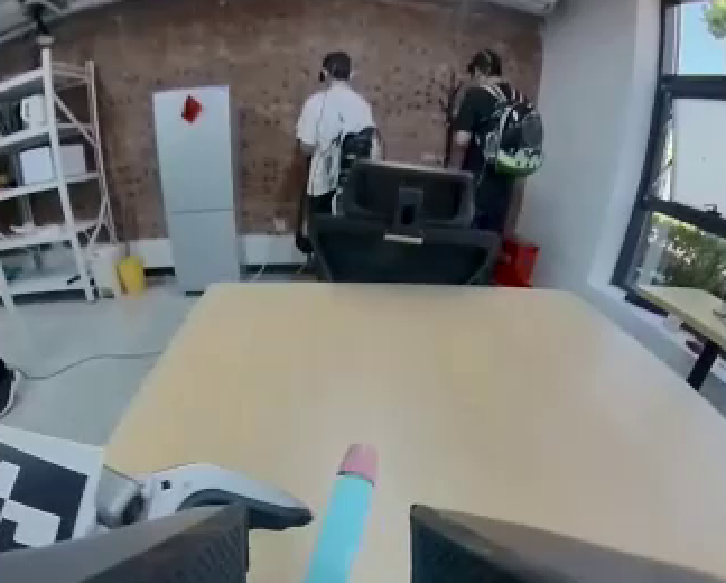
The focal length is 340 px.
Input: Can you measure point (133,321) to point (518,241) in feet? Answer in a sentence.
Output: Taking depth into account, point (133,321) and point (518,241) are 10.1 ft apart.
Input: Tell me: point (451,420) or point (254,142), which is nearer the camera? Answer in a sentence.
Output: In this photo, of point (451,420) and point (254,142), the one closer to the camera is point (451,420).
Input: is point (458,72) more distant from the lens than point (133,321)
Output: Yes
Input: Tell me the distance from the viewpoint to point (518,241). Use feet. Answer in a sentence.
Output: Looking through the camera, point (518,241) is about 9.0 ft away.
